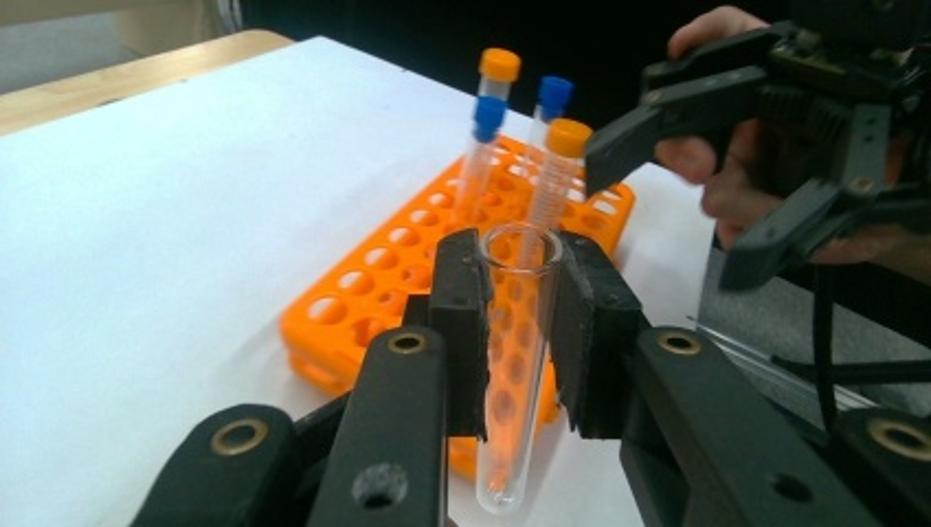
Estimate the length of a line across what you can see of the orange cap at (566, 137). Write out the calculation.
Real size ≈ 1.7 cm
Edges: (561, 155), (572, 122)
Apparent size = √((572 - 561)² + (155 - 122)²) = 35 px
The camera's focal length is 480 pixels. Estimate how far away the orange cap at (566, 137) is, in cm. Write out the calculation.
Distance from the camera = focal length · real size / apparent size = 480 · 1.7 / 35 = 23.3 cm
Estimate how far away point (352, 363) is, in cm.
20.2
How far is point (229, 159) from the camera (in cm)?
37.2
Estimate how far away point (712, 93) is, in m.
0.189
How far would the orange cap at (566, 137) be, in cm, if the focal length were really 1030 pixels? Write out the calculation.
Distance from the camera = focal length · real size / apparent size = 1030 · 1.7 / 35 = 50.0 cm
